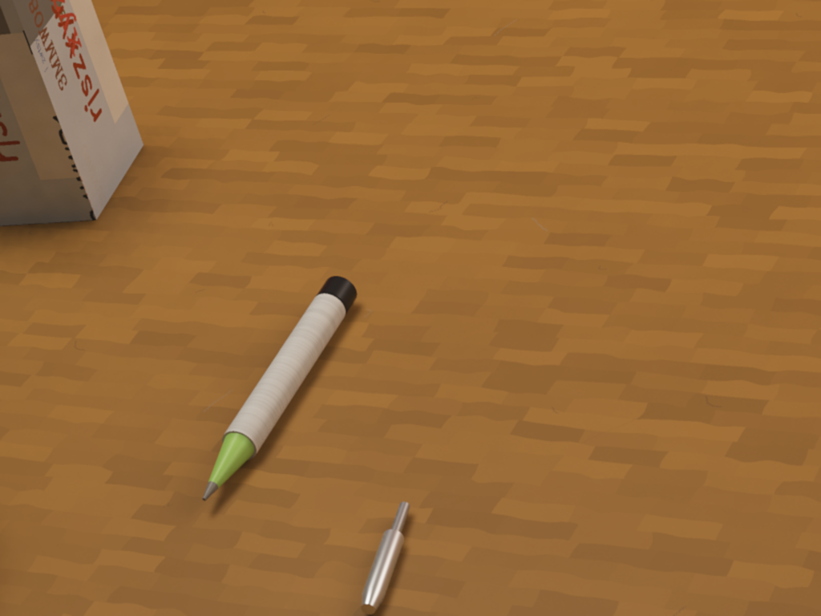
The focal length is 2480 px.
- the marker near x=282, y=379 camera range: 0.978 metres
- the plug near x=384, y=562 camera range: 0.879 metres
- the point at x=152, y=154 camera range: 1.184 metres
